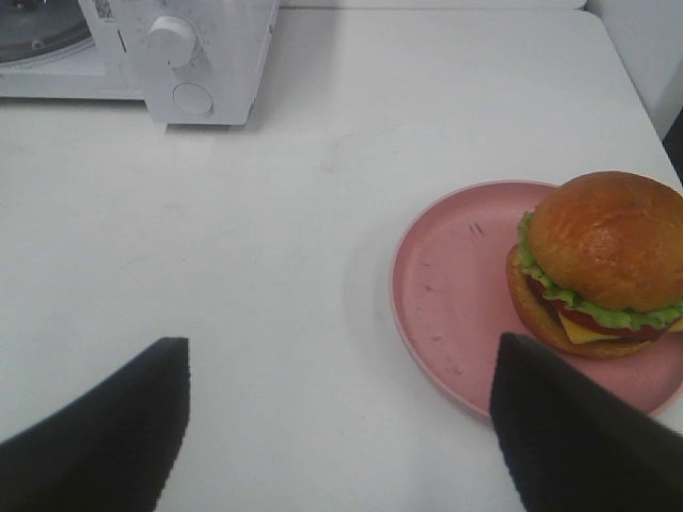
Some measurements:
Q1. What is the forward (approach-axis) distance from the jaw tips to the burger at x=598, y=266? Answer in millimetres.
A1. approx. 157 mm

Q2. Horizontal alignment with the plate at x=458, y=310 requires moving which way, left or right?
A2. right

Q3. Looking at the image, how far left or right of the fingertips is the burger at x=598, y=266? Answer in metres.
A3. right by 0.140 m

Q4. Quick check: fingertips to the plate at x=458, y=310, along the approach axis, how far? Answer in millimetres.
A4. approx. 234 mm

